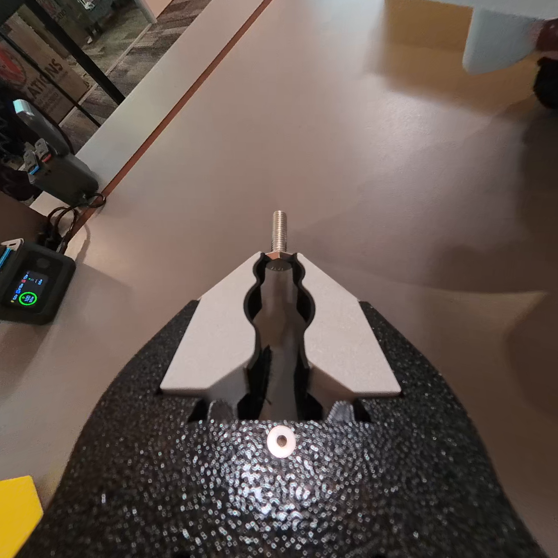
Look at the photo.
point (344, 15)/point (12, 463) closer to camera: Point (12, 463)
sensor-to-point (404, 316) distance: 13 centimetres
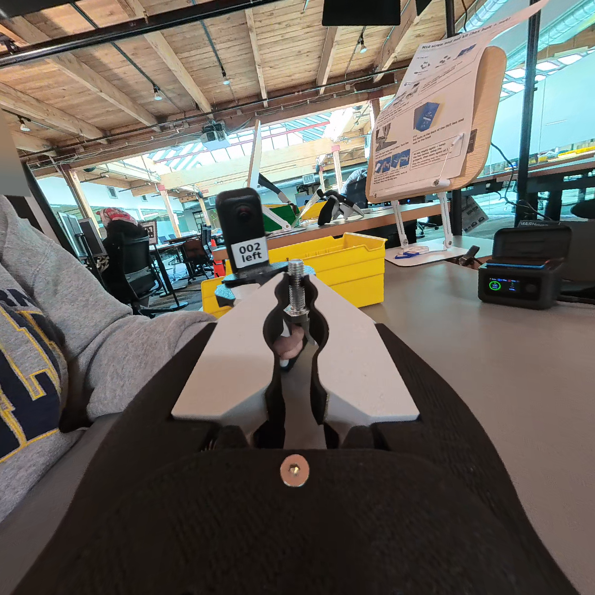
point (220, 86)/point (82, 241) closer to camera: Point (82, 241)
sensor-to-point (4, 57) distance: 259 centimetres
